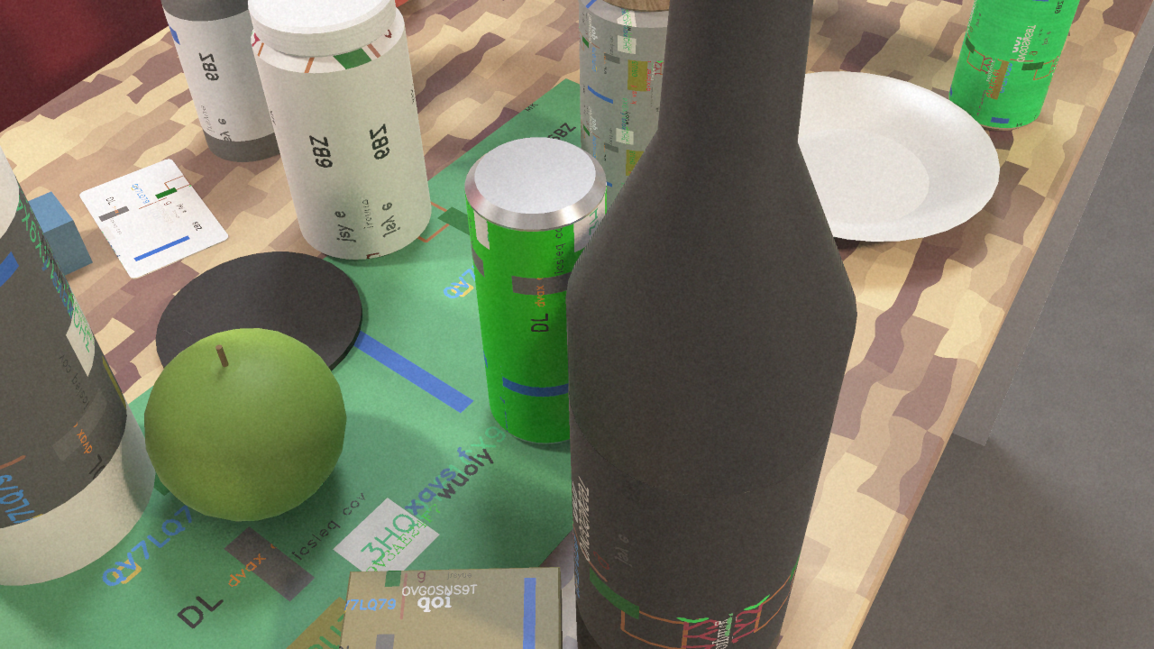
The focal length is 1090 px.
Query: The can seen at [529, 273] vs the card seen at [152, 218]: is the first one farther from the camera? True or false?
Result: false
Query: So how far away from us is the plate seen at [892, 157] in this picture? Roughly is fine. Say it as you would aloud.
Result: six hundred seventeen millimetres
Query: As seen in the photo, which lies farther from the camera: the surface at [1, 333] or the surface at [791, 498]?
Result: the surface at [1, 333]
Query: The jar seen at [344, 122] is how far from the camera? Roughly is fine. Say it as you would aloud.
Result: five hundred one millimetres
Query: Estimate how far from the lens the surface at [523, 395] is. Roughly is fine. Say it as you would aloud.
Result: four hundred fifty-nine millimetres
